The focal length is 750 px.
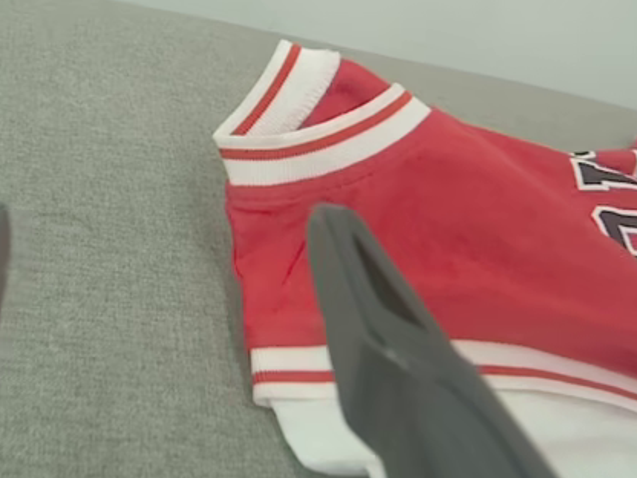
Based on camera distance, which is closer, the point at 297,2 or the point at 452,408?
the point at 452,408

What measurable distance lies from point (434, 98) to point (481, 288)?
0.23m

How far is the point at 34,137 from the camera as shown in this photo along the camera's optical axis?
0.908 feet

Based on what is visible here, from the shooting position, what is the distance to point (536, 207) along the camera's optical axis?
26.5 centimetres

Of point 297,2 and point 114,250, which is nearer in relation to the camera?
point 114,250

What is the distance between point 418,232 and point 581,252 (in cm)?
5.1

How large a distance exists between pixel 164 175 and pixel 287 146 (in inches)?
2.65

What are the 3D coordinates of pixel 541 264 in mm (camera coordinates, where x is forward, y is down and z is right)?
(259, 8, 69)

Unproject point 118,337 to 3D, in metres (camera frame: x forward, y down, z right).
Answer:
(0.221, 0.031, -0.060)

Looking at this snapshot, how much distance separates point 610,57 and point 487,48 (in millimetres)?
133

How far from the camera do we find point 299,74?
0.26 metres

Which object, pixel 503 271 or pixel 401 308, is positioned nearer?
pixel 401 308

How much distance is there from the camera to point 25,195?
0.25m

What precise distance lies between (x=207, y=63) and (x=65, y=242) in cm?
18.2

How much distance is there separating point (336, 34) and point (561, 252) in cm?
49.8

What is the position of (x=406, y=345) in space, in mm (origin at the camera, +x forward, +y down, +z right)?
(85, 11, 9)

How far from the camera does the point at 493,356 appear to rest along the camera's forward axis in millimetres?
251

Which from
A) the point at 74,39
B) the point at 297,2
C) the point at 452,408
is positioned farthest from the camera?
the point at 297,2

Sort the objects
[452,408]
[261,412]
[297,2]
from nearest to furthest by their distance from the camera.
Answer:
[452,408] → [261,412] → [297,2]

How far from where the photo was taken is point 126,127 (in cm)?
30.6

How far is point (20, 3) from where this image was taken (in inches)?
15.12

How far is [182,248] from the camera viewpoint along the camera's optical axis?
10.29 inches

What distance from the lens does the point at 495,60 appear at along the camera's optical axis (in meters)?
0.78
